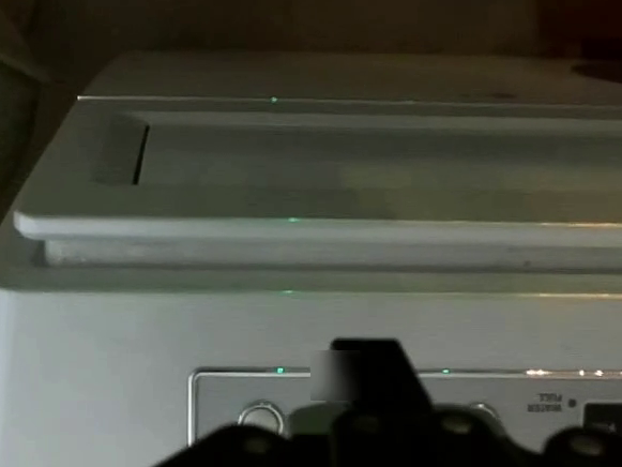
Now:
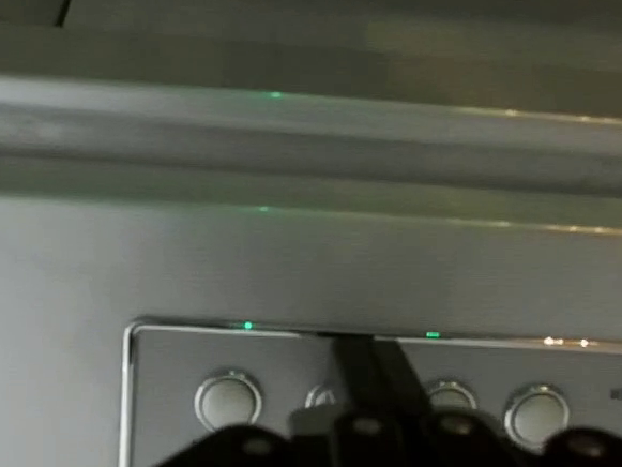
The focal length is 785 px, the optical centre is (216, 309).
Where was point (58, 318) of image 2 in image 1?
[146, 371]
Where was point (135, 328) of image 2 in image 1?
[196, 375]
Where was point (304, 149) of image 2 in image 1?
[302, 253]
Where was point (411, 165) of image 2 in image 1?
[375, 260]
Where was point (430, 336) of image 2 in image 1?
hidden
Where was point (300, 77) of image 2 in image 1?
[297, 208]
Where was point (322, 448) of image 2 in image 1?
on the gripper
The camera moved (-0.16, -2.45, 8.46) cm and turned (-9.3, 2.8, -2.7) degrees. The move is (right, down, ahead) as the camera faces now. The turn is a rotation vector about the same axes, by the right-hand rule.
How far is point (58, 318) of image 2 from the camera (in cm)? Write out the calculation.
In image 1: (146, 371)
Lens distortion: small
With the camera's turn undone = (146, 371) rotated by (9.3, -2.8, 2.7) degrees = (107, 239)
Shift in y = 239 - 318 = -79 px
Pixels from centre = 239 - 309 = -70 px
Depth = (focal length × move down - pixels from centre × move ahead) / shift = (785 × (-2.45) - (-70) × 8.46) / (-79) = (-1923.25 - (-592.2)) / (-79) = -1331.05 / (-79) = 16.8 cm
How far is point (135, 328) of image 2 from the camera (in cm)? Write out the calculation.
In image 1: (196, 375)
Lens distortion: small
With the camera's turn undone = (196, 375) rotated by (9.3, -2.8, 2.7) degrees = (157, 245)
Shift in y = 245 - 328 = -83 px
Pixels from centre = 245 - 309 = -64 px
Depth = (focal length × move down - pixels from centre × move ahead) / shift = (785 × (-2.45) - (-64) × 8.46) / (-83) = (-1923.25 - (-541.44)) / (-83) = -1381.81 / (-83) = 16.6 cm
